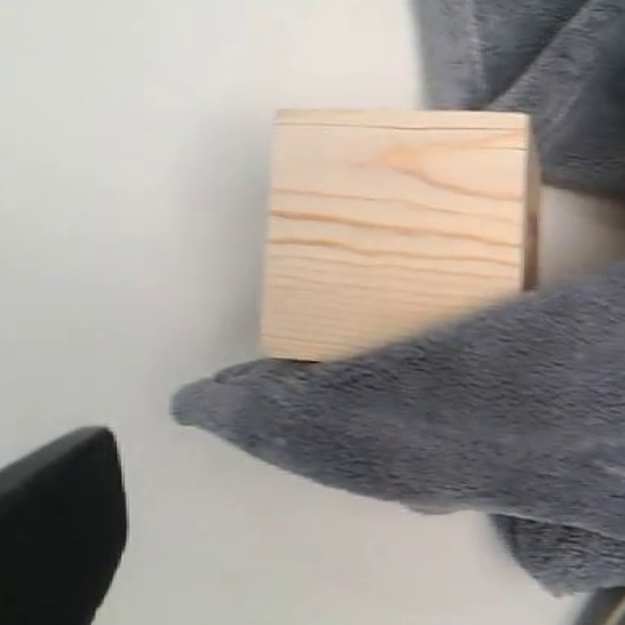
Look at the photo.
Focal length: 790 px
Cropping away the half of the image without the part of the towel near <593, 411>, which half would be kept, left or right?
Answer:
Right.
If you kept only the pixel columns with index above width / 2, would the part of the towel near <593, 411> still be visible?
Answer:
Yes.
